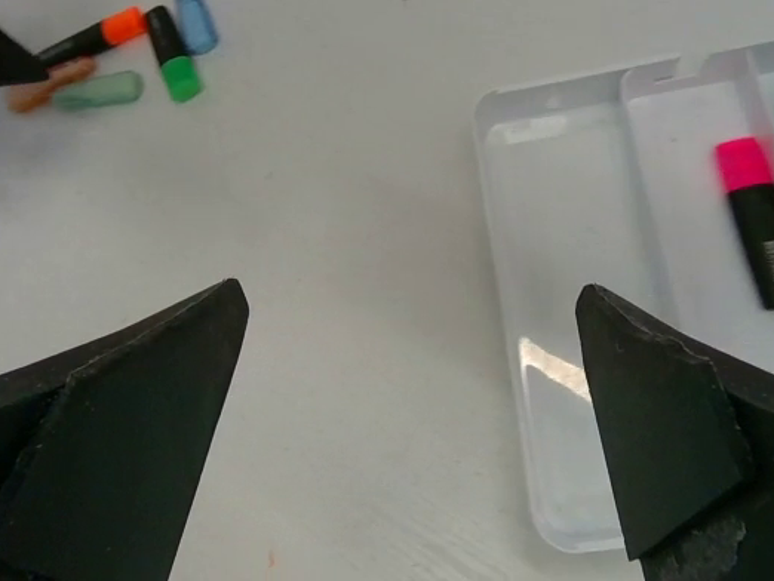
(1) Is the separation between the white tray located at x=604, y=191 and the tool tip below 10 cm?
Solution: no
